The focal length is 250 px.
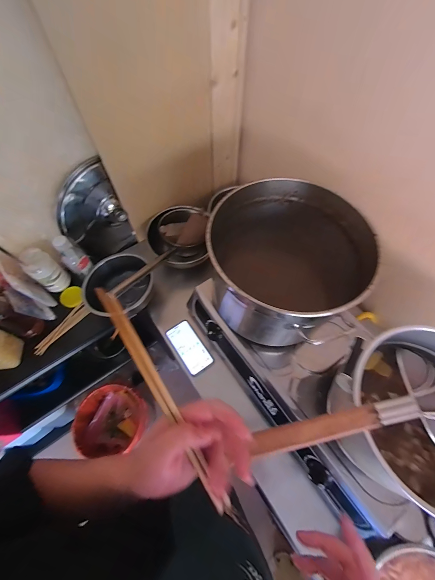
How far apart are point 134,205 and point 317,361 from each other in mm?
756

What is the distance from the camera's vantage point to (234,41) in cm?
65.6

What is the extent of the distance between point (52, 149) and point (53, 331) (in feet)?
1.887

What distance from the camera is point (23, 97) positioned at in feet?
2.216

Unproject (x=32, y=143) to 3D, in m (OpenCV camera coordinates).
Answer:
(-0.538, -0.425, 0.740)

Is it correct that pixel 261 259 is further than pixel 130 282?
Yes

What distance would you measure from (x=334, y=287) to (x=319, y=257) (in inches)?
3.52

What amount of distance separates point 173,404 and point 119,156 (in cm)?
69.7

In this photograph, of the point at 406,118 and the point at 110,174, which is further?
the point at 110,174

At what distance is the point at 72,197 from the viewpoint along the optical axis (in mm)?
735

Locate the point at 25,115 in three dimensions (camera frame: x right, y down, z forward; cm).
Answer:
(-52.5, -47.8, 69.7)

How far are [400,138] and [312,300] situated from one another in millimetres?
439

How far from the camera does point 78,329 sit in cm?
82.9

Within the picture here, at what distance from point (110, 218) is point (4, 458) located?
0.695m

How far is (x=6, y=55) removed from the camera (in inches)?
23.43

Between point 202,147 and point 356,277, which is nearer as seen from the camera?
point 356,277

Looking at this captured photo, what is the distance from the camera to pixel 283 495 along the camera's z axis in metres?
0.628

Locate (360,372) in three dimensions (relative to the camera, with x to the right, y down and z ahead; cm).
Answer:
(26.6, 15.3, 47.6)

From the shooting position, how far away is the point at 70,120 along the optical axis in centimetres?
81.3

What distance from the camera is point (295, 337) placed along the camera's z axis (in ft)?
2.495

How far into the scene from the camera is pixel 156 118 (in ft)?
2.309
